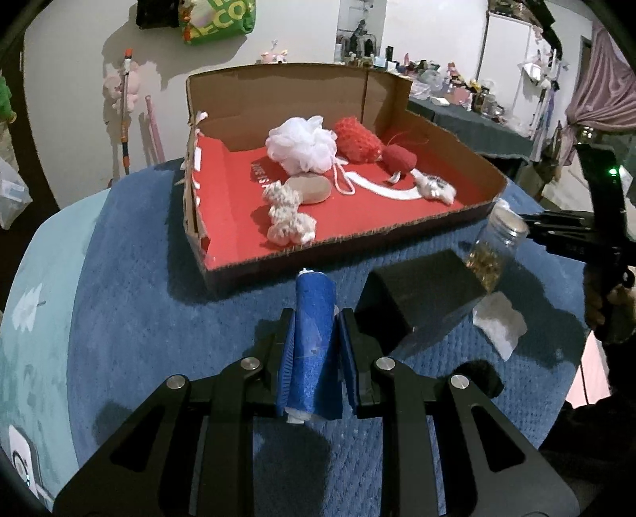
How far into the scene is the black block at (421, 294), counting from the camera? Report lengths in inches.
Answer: about 4.5 inches
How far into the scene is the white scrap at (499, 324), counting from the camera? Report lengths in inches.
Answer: about 6.6 inches
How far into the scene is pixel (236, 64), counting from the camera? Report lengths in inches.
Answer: about 33.7 inches
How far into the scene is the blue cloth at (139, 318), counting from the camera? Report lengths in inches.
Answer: about 6.0 inches
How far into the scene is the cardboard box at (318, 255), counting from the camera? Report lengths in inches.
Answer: about 7.2 inches
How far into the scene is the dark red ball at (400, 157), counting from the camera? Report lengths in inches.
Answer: about 12.3 inches
